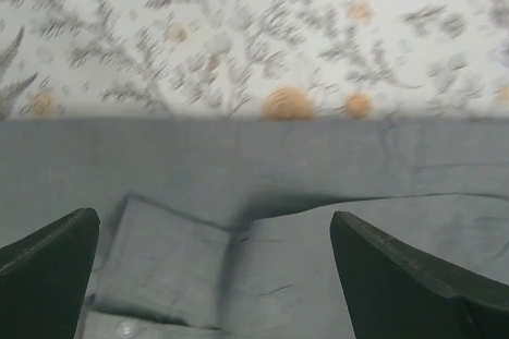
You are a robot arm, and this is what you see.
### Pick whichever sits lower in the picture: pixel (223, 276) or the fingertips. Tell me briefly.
In the picture, pixel (223, 276) appears lower than the fingertips.

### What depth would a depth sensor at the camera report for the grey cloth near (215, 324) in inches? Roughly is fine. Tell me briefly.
The depth is 12 inches.

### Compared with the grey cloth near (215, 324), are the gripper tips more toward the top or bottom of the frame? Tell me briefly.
The gripper tips are closer to the top edge than the grey cloth near (215, 324).

